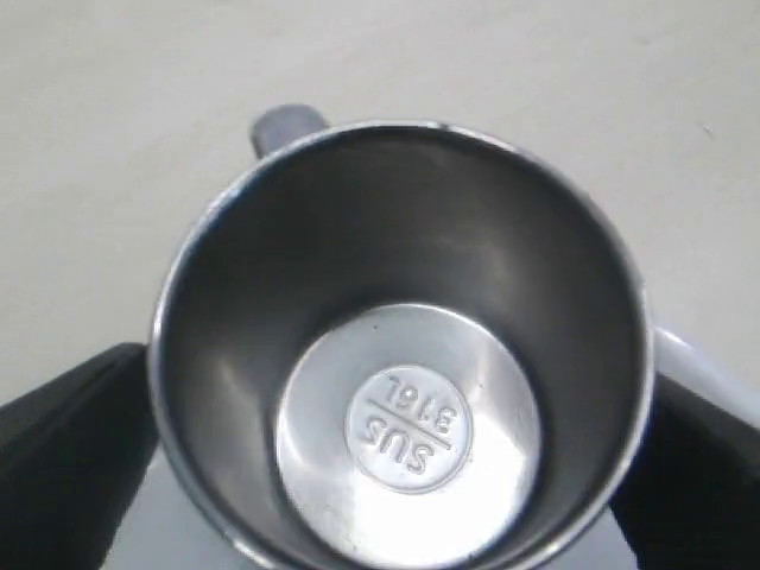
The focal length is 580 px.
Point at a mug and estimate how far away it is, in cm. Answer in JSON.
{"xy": [404, 358], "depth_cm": 13.0}
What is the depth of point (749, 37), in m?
0.225
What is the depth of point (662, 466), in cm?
7.9
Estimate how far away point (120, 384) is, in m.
0.092
